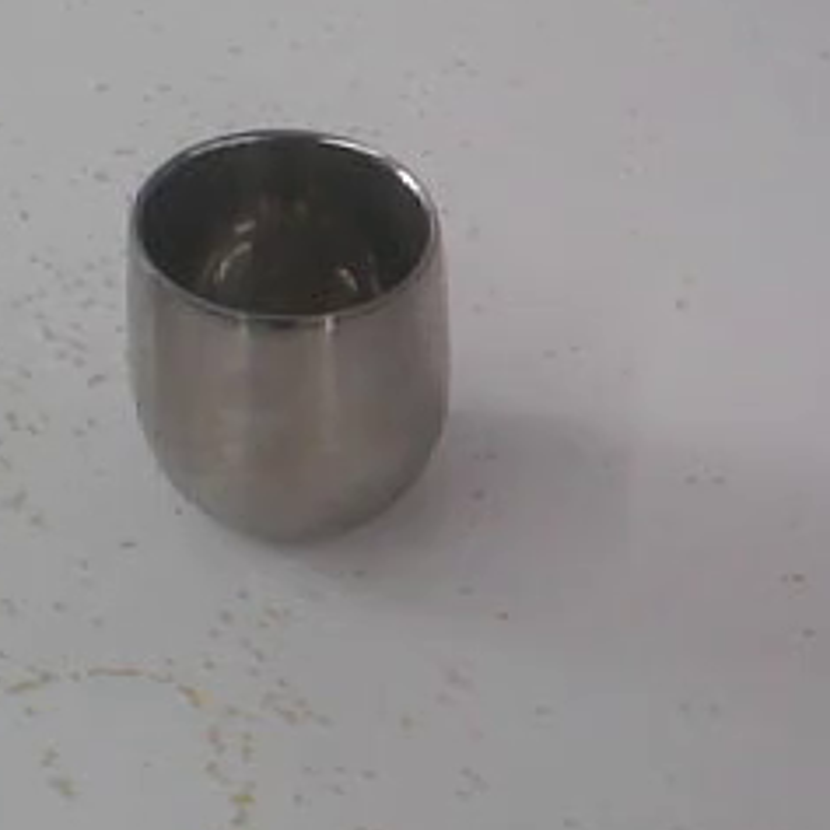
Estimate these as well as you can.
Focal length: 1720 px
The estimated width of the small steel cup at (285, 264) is 7.0 cm.
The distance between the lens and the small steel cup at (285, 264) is 41.7 cm.
